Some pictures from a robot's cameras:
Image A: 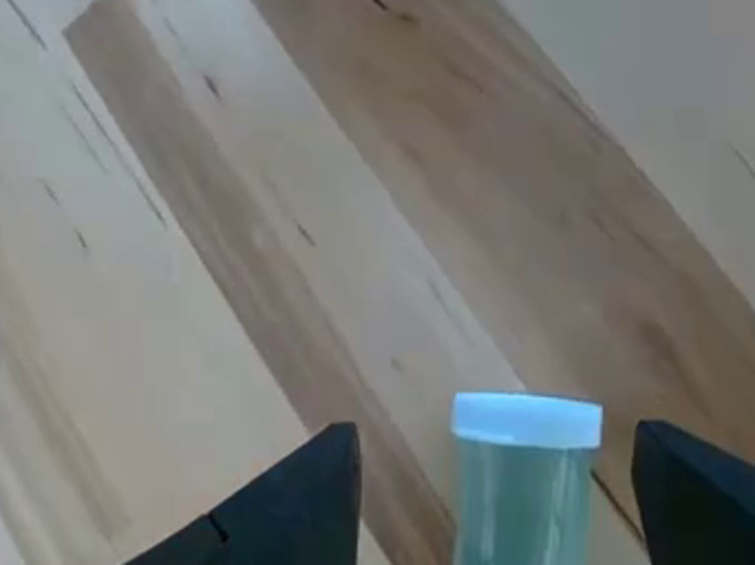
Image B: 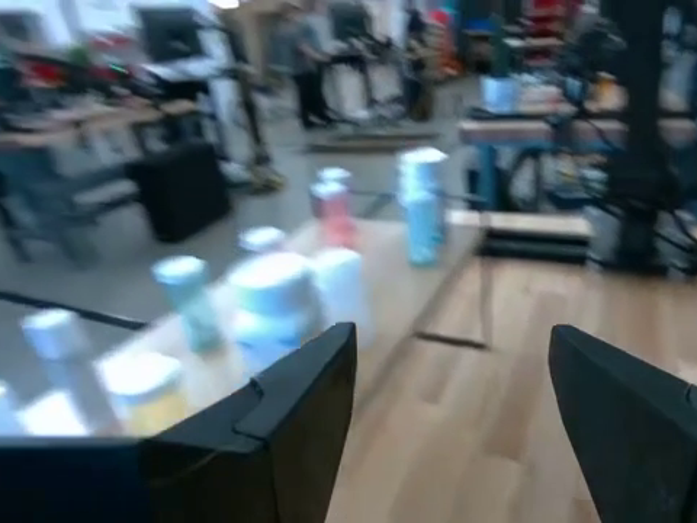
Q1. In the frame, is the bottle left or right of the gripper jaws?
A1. left

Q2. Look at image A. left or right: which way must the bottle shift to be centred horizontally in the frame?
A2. left

